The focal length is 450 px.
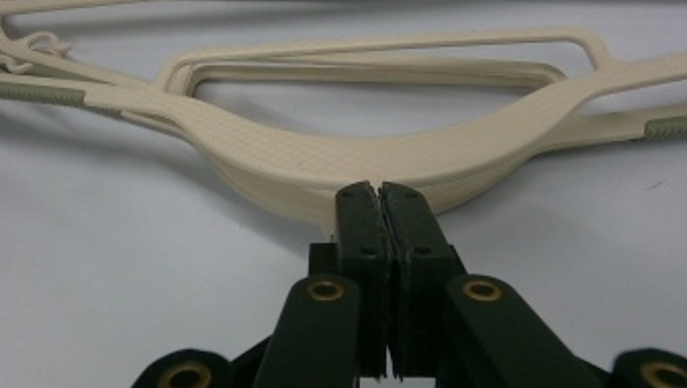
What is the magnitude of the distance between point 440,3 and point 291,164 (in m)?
0.129

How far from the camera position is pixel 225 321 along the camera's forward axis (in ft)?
0.486

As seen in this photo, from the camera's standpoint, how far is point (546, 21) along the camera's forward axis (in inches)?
7.44

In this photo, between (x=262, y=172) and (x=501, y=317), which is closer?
(x=501, y=317)

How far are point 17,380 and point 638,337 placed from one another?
0.198 metres

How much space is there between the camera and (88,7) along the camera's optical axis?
220 millimetres

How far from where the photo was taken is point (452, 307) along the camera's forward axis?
0.067 m

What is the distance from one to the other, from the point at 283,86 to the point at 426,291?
0.137m

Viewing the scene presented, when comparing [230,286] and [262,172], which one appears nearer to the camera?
[262,172]

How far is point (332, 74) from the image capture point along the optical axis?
186 mm

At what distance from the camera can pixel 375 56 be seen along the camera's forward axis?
184 mm

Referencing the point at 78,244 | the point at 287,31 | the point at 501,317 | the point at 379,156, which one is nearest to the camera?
the point at 501,317

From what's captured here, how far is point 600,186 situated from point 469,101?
0.056 m

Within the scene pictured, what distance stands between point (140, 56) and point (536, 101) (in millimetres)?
176

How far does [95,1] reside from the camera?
21.6cm

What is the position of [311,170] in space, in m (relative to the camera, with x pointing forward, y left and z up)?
(0.113, 0.008, 0.006)

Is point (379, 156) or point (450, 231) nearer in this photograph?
point (379, 156)

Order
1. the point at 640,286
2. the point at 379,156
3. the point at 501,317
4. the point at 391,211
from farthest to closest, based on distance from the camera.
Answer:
the point at 640,286
the point at 379,156
the point at 391,211
the point at 501,317

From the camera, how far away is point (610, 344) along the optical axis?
0.132 metres

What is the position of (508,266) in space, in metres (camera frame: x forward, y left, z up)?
(0.146, -0.054, -0.024)

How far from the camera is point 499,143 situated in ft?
0.369

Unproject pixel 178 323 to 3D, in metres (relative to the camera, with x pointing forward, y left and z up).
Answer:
(0.149, 0.056, -0.044)

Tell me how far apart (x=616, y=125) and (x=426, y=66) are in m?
0.072
